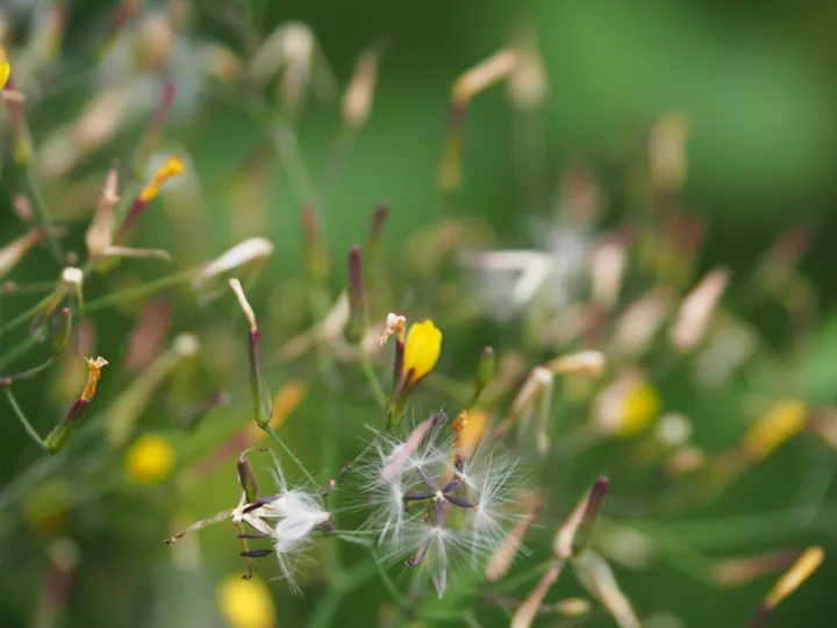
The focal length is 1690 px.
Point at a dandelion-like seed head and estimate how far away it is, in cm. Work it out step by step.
Pixel: (440, 498)
Edge pixels: (374, 440), (495, 549)
Size in pixels = sqrt((495 - 374)^2 + (549 - 440)^2) = 163 px
True size ≈ 1.4 cm
Distance = focal length * true size / size in pixels = 1690 * 1.4 / 163 = 14.5 cm
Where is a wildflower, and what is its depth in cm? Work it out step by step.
Pixel: (272, 519)
Edge pixels: (167, 539), (328, 528)
Size in pixels = sqrt((328 - 167)^2 + (539 - 528)^2) = 161 px
True size ≈ 1.3 cm
Distance = focal length * true size / size in pixels = 1690 * 1.3 / 161 = 13.6 cm
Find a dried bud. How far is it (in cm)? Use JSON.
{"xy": [356, 299], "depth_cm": 15.4}
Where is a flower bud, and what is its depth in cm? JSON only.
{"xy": [76, 408], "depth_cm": 14.1}
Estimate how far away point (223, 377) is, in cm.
20.6
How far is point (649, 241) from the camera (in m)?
0.21
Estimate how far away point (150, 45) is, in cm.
19.0
